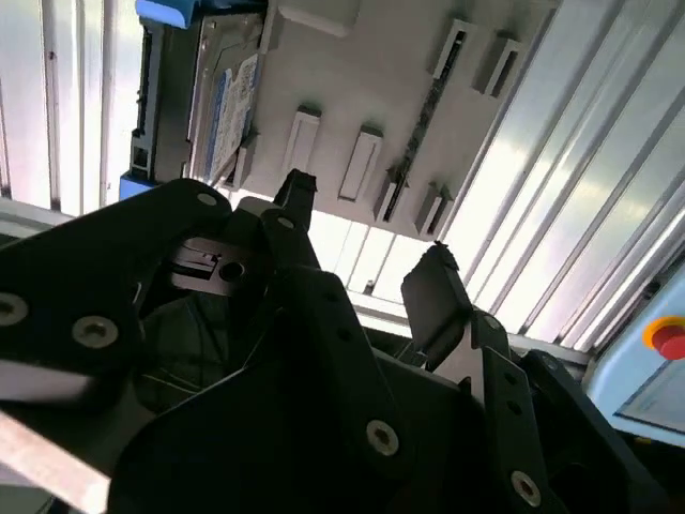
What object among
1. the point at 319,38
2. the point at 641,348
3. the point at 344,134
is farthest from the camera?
the point at 641,348

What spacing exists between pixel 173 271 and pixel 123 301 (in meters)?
0.03

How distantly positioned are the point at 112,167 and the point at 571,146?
1.175 feet

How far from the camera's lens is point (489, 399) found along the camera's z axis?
0.275ft

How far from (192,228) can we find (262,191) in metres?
0.25

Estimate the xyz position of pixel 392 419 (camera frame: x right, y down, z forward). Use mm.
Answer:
(8, 26, 66)

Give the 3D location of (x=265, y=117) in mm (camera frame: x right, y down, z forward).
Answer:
(-54, -99, 305)

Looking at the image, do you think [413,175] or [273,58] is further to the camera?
[413,175]

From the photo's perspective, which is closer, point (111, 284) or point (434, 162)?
point (111, 284)

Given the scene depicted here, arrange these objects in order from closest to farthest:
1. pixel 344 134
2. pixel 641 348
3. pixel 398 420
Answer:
pixel 398 420
pixel 344 134
pixel 641 348

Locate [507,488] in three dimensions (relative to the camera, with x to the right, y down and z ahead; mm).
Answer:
(26, 36, 65)

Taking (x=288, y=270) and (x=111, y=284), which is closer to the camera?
(x=111, y=284)

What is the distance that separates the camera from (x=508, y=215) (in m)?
0.35

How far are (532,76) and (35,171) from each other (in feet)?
1.27

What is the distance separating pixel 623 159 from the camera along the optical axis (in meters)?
0.32

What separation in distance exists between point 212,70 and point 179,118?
0.02m

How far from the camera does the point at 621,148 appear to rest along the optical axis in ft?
1.05

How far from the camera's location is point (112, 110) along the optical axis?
315mm

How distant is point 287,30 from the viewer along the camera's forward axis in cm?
27.6

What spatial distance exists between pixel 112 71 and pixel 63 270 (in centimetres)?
29.4

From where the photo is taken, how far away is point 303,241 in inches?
4.26

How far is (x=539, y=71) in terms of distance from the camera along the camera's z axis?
0.967ft

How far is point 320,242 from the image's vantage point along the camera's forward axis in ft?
1.21
